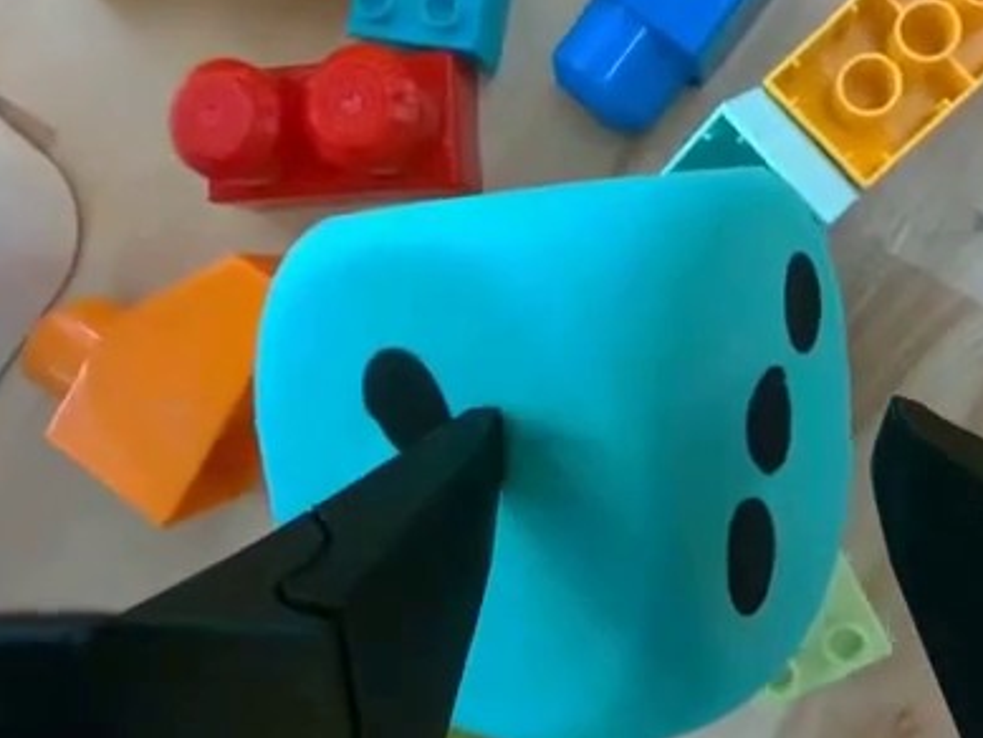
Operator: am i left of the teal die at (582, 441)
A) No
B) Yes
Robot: A) No
